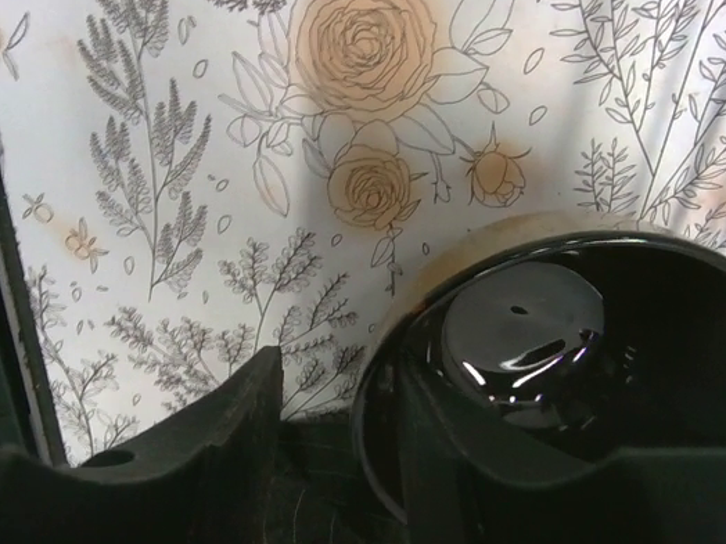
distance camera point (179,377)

The camera is 20.6 cm from point (179,377).

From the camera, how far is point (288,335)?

About 19.8 cm.

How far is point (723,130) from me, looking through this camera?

16.8 cm or so.

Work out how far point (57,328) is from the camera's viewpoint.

19.2 cm.

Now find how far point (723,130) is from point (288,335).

Somewhere around 15.4 cm.

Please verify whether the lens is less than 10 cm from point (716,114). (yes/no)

No

